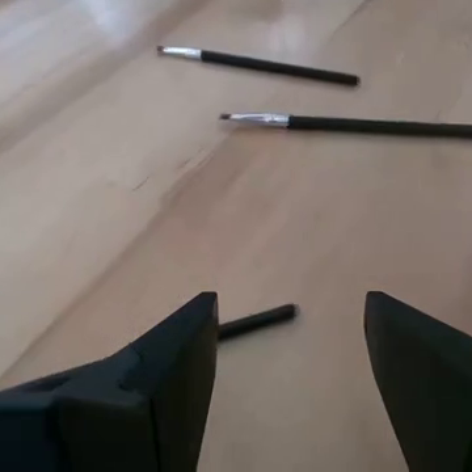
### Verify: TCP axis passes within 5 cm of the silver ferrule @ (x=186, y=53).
nope

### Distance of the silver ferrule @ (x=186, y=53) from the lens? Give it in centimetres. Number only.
27.9

